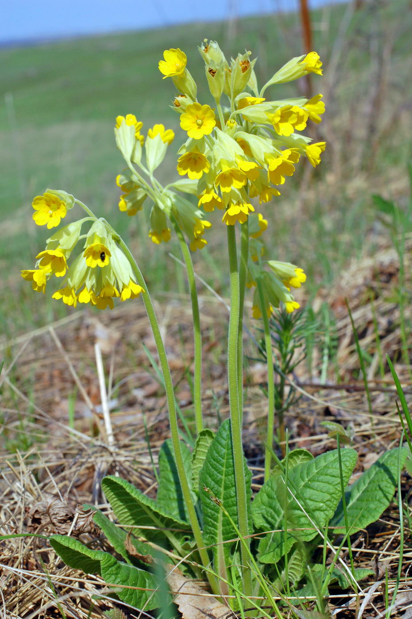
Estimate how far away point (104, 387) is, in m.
0.61
